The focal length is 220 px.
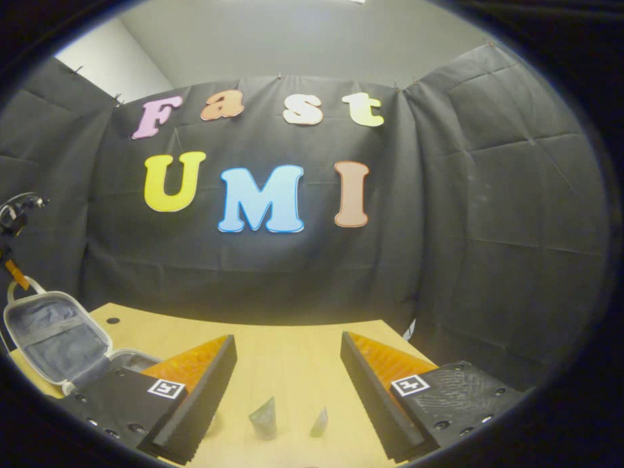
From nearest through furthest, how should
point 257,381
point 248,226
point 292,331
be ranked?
point 257,381 < point 292,331 < point 248,226

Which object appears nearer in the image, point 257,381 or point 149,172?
point 257,381

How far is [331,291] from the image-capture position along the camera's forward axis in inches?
33.02

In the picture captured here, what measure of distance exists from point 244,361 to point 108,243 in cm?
96.7

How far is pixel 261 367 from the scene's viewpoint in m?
0.453

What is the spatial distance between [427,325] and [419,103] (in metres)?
1.251

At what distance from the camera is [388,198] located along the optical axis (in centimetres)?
88.4

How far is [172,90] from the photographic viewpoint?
0.820 metres

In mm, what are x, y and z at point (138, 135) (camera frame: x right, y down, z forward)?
(-936, -640, 779)

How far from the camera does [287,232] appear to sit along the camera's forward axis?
83.9 cm

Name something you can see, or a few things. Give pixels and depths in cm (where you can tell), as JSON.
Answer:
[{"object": "lid", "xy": [50, 333]}, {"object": "table", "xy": [273, 346], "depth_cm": 56.1}]

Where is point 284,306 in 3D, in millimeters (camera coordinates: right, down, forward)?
(-105, 331, 820)

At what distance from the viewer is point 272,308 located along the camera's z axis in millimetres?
815

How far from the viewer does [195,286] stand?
79.2 centimetres

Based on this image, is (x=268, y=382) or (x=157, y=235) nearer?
(x=268, y=382)

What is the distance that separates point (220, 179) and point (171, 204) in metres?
0.265

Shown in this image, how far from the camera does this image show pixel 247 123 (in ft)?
2.804

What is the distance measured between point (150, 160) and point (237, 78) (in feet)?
2.349
